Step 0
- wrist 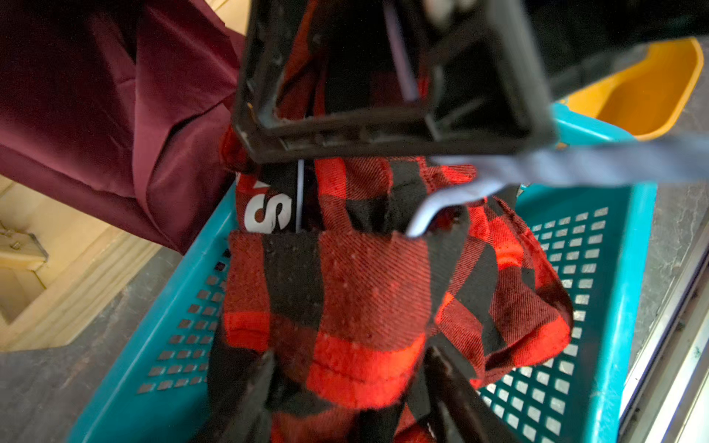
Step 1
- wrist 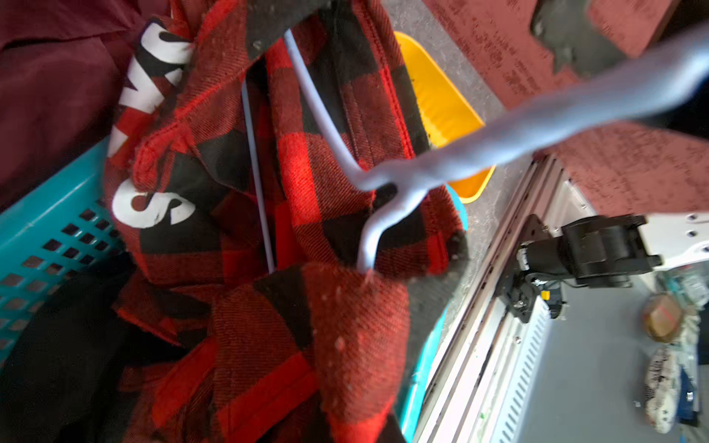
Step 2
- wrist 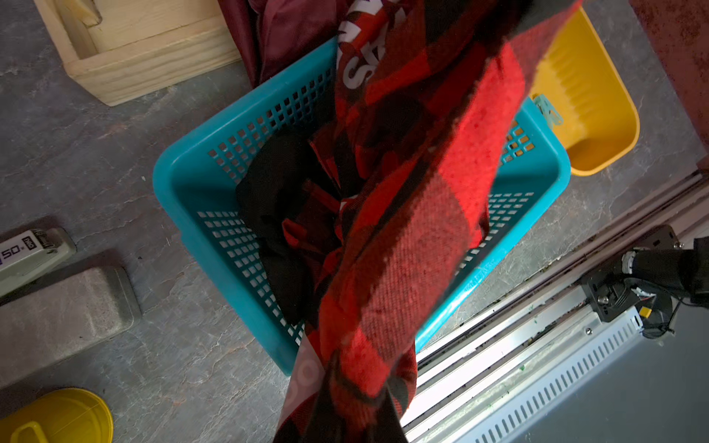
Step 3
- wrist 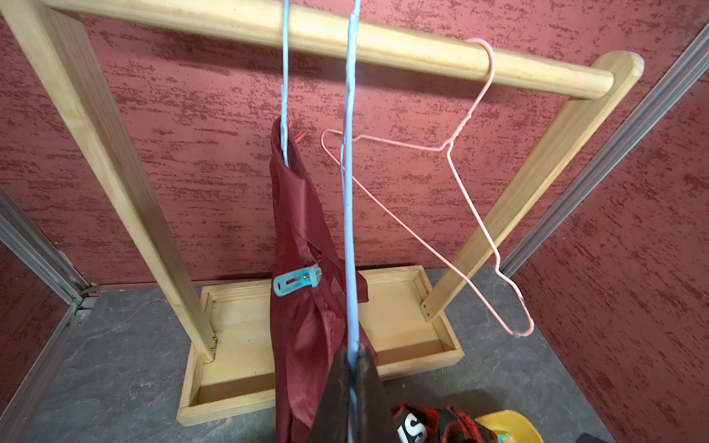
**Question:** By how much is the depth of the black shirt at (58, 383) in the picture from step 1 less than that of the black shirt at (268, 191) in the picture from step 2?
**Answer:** 0.10 metres.

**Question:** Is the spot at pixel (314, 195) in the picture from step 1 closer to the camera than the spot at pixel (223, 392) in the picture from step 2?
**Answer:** Yes.

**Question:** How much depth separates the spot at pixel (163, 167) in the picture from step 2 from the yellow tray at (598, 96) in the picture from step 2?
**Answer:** 0.18 metres.

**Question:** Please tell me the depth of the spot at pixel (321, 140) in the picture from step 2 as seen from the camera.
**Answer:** 0.23 metres.

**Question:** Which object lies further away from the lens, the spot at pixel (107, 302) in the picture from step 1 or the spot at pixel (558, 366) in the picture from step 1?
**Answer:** The spot at pixel (558, 366) in the picture from step 1.

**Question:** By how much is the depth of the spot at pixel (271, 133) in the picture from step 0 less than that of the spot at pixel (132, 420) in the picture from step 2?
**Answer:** 0.20 metres.

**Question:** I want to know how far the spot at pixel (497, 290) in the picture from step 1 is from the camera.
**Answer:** 0.39 metres.

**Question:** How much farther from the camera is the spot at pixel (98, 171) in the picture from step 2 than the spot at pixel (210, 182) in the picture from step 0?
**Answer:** 0.10 metres.

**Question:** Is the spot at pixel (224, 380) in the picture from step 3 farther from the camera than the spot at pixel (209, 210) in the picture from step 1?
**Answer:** Yes.

